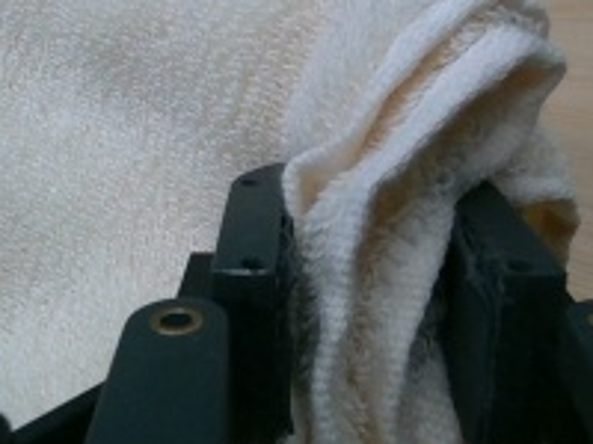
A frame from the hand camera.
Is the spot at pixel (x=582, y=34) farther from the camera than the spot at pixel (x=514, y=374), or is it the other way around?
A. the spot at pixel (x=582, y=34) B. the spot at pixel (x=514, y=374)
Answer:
A.
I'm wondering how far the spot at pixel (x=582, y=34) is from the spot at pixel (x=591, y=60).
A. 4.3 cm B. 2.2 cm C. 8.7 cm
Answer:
B.
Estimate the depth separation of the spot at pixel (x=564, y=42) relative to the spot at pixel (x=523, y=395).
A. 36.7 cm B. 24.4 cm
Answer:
B.
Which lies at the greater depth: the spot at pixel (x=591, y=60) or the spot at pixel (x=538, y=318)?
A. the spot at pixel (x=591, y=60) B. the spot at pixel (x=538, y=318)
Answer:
A.
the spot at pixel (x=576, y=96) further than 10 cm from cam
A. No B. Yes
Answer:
B.
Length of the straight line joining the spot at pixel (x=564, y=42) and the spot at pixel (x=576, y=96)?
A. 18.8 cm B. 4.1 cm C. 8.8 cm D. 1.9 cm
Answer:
B.
